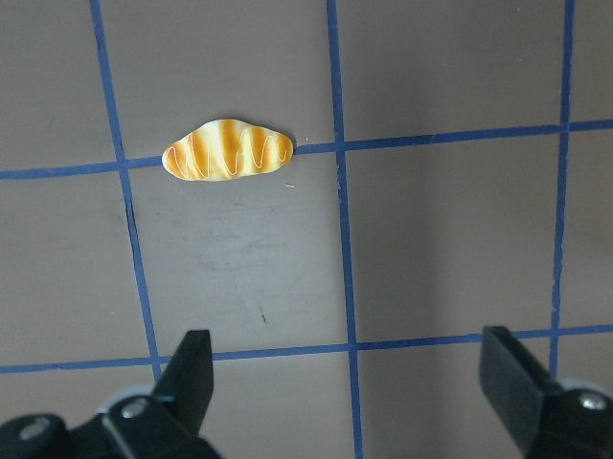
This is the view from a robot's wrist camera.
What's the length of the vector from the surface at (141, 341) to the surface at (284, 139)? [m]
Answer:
About 0.297 m
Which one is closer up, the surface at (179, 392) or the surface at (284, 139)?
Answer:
The surface at (179, 392)
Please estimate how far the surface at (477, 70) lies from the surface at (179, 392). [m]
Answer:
About 0.451 m
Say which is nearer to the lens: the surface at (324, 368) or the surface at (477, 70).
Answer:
The surface at (477, 70)
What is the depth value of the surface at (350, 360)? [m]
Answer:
About 0.538 m
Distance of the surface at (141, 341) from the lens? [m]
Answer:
About 0.534 m
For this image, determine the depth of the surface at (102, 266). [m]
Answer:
About 0.512 m
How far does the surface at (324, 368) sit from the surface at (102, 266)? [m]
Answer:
About 0.286 m
